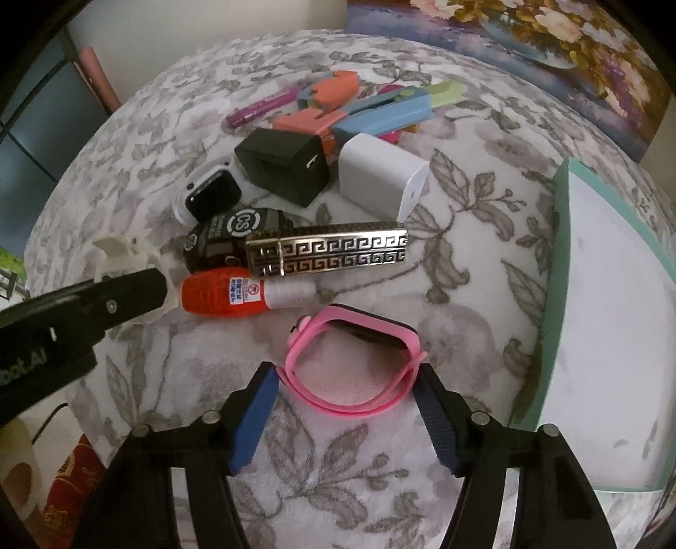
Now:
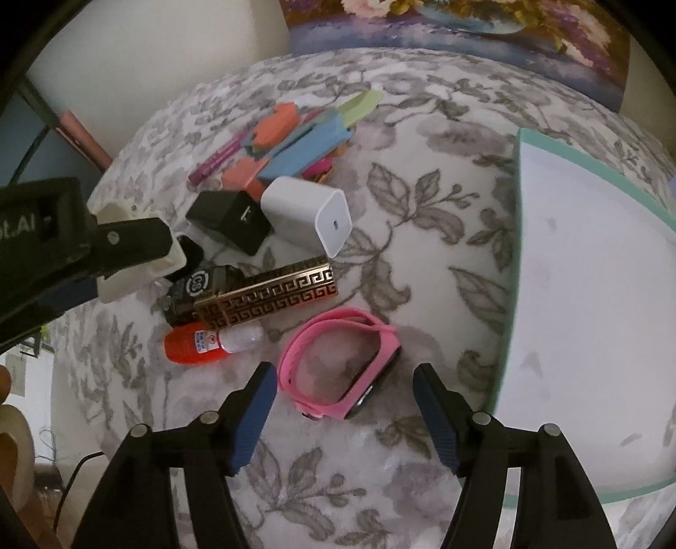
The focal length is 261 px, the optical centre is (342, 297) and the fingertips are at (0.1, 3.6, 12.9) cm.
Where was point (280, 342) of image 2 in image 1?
[332, 304]
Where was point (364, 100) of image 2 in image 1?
[450, 88]
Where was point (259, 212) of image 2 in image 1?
[323, 164]
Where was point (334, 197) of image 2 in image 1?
[424, 167]
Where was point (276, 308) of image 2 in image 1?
[341, 264]
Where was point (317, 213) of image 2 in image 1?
[410, 176]
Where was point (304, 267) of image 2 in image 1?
[381, 228]
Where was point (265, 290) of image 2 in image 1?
[337, 243]
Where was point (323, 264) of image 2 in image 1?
[400, 229]
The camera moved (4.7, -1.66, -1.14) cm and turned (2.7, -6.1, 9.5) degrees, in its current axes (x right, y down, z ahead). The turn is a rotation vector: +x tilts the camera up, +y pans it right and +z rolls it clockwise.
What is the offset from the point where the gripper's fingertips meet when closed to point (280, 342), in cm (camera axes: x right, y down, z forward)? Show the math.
Same point in image 1: (332, 304)
Lens distortion: small
Corrected for the turn = (332, 304) rotated by (-2.7, 6.1, -9.5) degrees = (362, 316)
Parallax in x = 362 - 280 = 82 px
Pixels from centre = 362 - 342 = 20 px
Depth = (focal length * move right - pixels from centre * move ahead) / parallax = (261 * 4.7 - 20 * (-1.14)) / 82 = (1226.7 - (-22.8)) / 82 = 1249.5 / 82 = 15.2 cm
Right of the camera: about -3.8 cm
Down from the camera: about 2.7 cm
From the fingertips = (right, down, depth) - fingertips = (-3.8, 2.7, 15.2) - (0.1, 3.6, 12.9) = (-3.9, -0.9, 2.3) cm
Would closing now pinch that exact spot? no
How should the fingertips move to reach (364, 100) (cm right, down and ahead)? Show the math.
Same point in image 1: (450, 88)
Lens distortion: too large to triangulate
Depth: about 13.4 cm
Right of the camera: about 1.4 cm
Down from the camera: about -12.9 cm
From the fingertips = (right, down, depth) - fingertips = (1.4, -12.9, 13.4) - (0.1, 3.6, 12.9) = (1.3, -16.5, 0.5) cm
Would closing now pinch that exact spot? no
